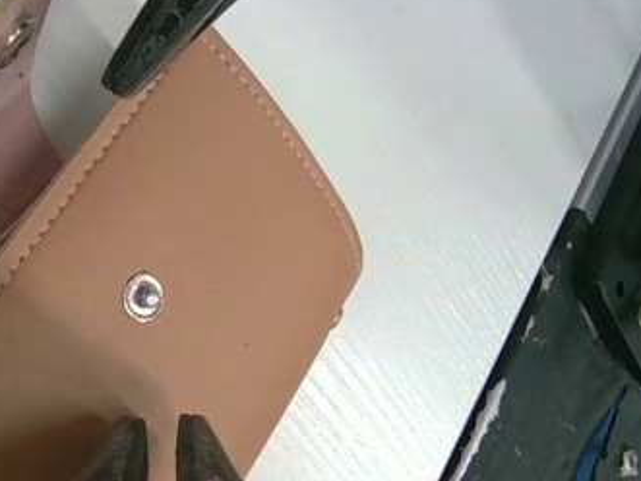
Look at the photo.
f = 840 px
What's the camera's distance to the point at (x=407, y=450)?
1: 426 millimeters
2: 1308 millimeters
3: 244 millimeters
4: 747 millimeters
3
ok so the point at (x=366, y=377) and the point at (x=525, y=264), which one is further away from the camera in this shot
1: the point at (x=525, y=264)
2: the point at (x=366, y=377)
1
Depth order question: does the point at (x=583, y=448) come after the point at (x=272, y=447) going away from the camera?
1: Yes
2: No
1
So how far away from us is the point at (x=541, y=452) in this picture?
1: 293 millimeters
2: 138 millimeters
1
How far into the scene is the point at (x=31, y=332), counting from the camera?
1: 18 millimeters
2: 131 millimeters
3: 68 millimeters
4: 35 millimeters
2
